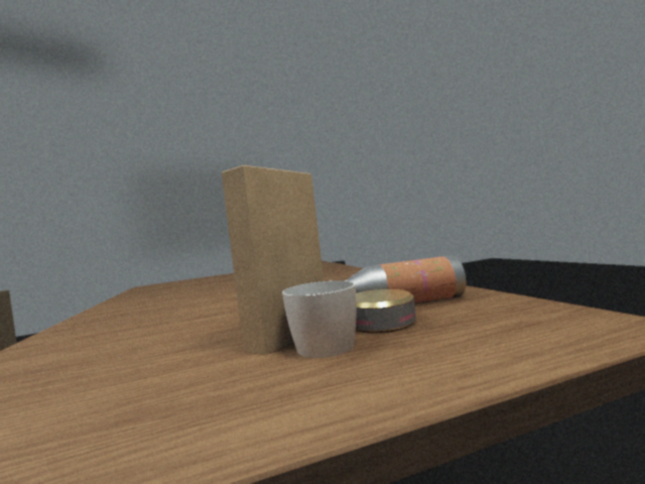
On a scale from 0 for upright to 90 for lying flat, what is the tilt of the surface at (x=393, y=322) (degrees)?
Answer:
About 0 deg.
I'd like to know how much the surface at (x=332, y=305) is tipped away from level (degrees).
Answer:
About 86 deg.
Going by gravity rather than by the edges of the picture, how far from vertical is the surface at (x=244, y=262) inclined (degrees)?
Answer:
About 0 deg.
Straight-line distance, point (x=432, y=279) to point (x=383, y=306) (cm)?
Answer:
About 13 centimeters.
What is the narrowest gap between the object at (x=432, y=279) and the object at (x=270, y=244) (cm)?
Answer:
About 3 centimeters.
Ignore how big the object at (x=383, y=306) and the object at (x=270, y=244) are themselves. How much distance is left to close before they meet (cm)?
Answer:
About 3 centimeters.
